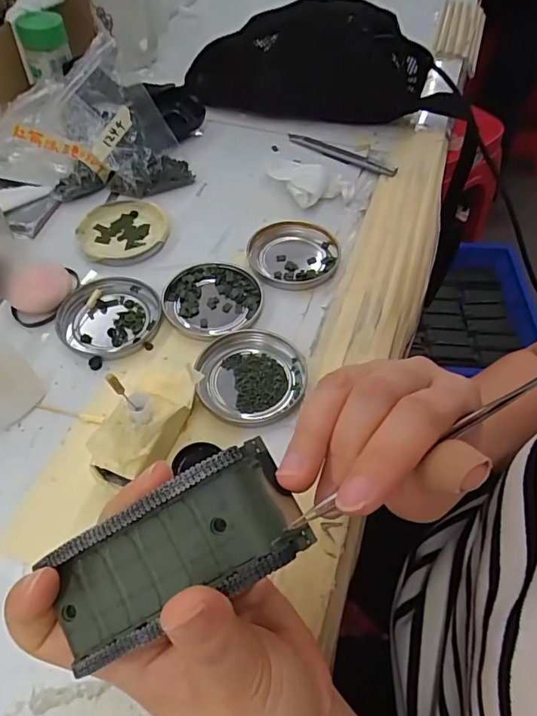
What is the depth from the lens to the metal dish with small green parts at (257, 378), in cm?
35.6
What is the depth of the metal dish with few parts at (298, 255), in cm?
43.4
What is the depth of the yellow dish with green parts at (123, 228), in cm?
44.5
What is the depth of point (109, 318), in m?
0.386
